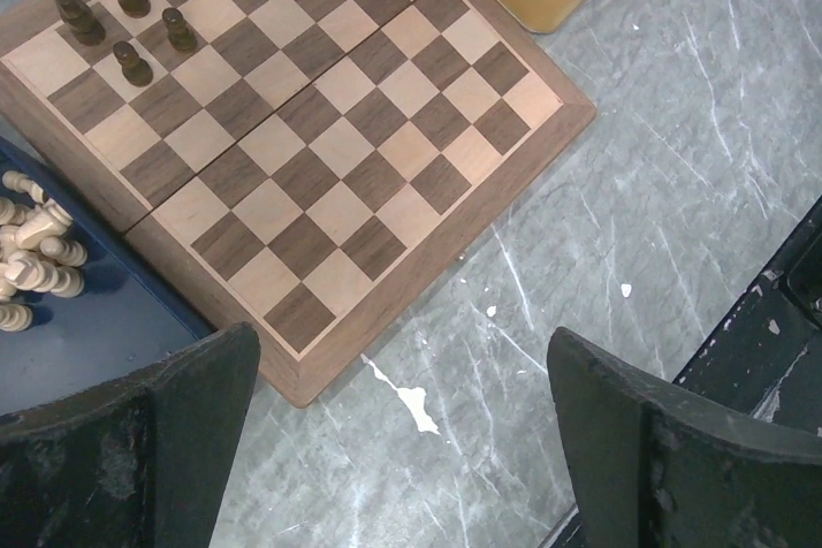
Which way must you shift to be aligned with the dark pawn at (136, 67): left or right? left
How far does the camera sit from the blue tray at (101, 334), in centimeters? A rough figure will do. 29 cm
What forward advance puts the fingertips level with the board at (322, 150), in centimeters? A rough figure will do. 18 cm
